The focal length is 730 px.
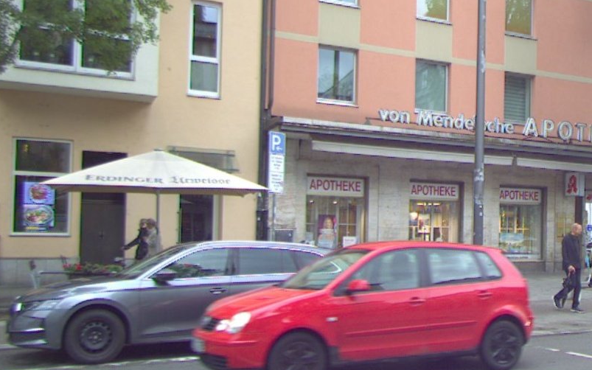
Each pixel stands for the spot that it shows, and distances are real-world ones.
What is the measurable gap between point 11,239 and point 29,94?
342cm

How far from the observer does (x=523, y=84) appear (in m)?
24.3

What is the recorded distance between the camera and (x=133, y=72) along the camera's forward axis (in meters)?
19.1

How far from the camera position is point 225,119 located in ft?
68.6

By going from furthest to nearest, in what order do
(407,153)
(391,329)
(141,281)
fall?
(407,153), (141,281), (391,329)

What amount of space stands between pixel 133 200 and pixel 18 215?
261 cm

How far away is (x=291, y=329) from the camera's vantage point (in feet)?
24.4

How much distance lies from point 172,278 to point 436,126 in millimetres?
12716

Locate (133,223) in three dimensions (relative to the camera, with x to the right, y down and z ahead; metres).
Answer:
(-4.04, 0.98, 20.14)

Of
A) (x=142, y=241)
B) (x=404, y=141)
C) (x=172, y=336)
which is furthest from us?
(x=404, y=141)

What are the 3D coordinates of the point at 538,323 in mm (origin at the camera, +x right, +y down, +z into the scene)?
(2868, 1594, 8247)

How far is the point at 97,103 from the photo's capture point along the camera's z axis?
20014 mm

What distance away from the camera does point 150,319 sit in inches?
379

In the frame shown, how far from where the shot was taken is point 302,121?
19.8 meters

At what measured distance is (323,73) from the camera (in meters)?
22.3

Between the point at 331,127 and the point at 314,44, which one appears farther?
the point at 314,44

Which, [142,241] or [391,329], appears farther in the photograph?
[142,241]

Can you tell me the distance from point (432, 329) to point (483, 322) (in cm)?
64

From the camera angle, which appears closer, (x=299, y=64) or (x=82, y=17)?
(x=82, y=17)

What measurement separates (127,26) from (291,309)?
956 centimetres

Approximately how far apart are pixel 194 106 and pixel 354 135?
430 cm

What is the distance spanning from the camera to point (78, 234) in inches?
879

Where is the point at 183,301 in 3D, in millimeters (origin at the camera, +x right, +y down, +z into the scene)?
(-1370, 1429, 9686)
